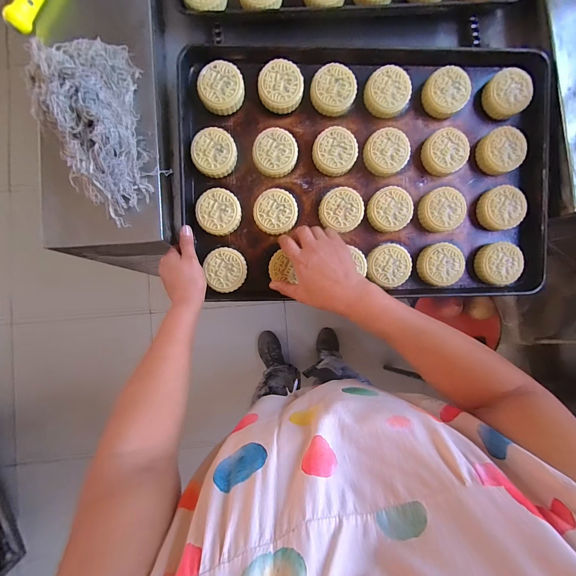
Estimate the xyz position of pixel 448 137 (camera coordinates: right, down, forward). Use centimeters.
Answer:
(26.1, -24.6, 47.7)

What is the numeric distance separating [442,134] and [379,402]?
17.15 inches

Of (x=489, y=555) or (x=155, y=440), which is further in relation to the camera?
(x=155, y=440)

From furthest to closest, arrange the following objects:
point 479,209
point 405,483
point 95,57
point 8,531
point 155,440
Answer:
point 8,531, point 479,209, point 95,57, point 155,440, point 405,483

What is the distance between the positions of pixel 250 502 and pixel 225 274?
0.323 meters

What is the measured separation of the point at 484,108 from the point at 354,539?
633 mm

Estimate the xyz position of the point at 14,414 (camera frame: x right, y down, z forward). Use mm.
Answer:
(-1206, 559, 1289)

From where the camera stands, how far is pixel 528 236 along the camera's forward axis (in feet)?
1.663

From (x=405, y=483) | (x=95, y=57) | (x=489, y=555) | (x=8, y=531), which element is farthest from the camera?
(x=8, y=531)

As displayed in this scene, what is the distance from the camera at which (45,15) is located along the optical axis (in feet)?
1.504

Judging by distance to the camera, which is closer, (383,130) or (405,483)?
(405,483)

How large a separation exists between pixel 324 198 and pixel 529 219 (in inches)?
14.09

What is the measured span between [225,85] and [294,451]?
51.2 cm

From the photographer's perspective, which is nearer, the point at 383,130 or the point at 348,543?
the point at 348,543

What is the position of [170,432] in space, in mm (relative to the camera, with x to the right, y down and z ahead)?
(-129, 158, 320)

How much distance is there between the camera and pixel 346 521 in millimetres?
203

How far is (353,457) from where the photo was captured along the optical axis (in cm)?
25.2

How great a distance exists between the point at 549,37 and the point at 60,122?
29.81 inches

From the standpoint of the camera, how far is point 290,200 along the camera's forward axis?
1.548 ft

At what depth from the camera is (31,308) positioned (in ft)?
4.508

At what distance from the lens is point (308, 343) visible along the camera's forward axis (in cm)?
133.5

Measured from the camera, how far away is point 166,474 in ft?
0.928

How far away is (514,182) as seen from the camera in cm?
50.3
